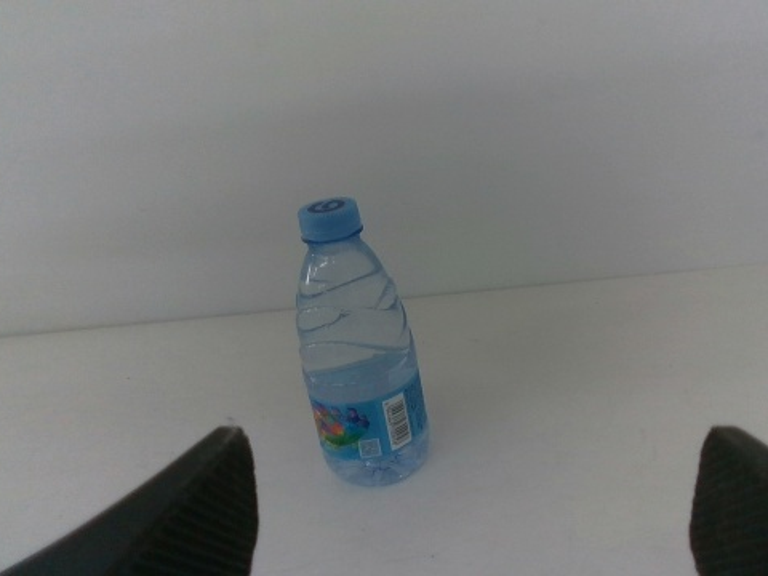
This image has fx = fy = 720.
From the fingertips, the distance to the bottle at (360,368) comes to 10.7 in.
